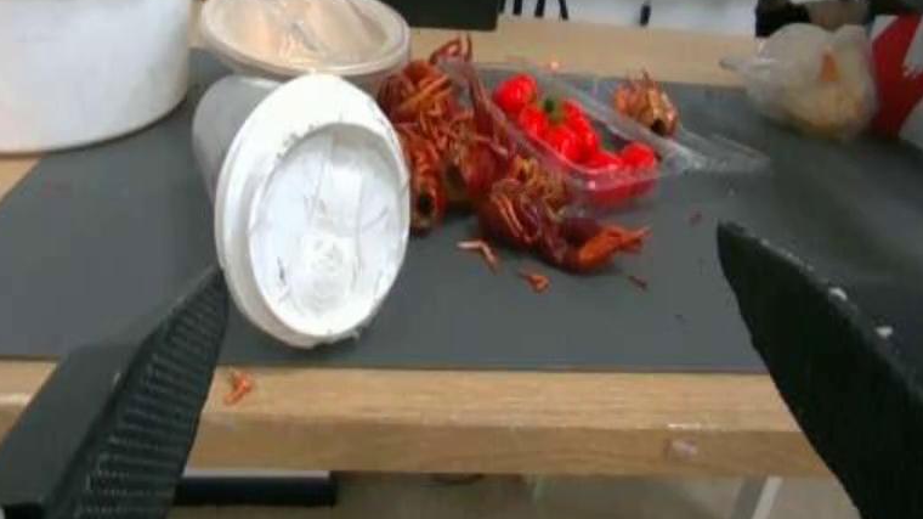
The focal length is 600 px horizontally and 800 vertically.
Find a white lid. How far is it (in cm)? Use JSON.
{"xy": [312, 181], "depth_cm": 27.7}
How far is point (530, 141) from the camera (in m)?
0.399
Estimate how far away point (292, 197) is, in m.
0.273
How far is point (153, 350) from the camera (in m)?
0.091
